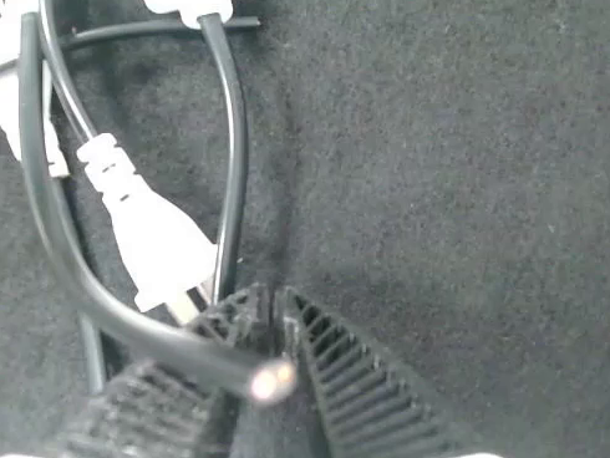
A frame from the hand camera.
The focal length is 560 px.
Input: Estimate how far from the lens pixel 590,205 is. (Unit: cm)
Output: Around 13.2 centimeters.
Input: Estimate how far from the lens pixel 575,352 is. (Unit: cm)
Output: Around 13.2 centimeters.
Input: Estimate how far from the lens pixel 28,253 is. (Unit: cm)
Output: Around 13.9 centimeters.
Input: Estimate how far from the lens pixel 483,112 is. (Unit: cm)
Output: Around 13.4 centimeters.
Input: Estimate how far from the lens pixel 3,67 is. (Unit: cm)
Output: Around 13.1 centimeters.
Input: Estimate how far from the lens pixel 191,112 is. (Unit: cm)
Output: Around 13.8 centimeters.
